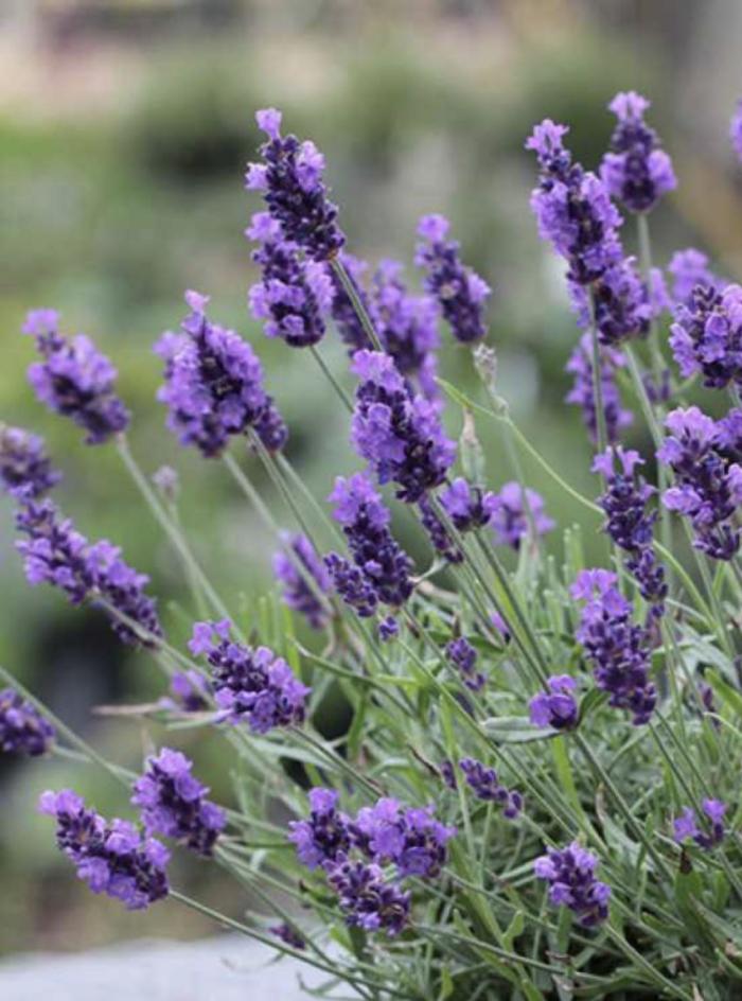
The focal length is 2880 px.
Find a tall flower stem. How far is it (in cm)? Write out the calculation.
Location: (170, 527)
Opposite edges: (117, 438), (225, 616)
Size in pixels = √((225 − 117)² + (616 − 438)²) = 208 px
Physical size ≈ 5.5 cm
Depth = focal length × physical size / size in pixels = 2880 × 5.5 / 208 = 76.2 cm
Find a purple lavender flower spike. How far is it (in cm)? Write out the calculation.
Location: (633, 520)
Opposite edges: (612, 448), (658, 615)
Size in pixels = √((658 − 612)² + (615 − 448)²) = 173 px
Physical size ≈ 3.6 cm
Depth = focal length × physical size / size in pixels = 2880 × 3.6 / 173 = 59.9 cm
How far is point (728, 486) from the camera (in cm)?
58.3
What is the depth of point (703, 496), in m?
0.583
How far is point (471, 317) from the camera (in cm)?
71.5
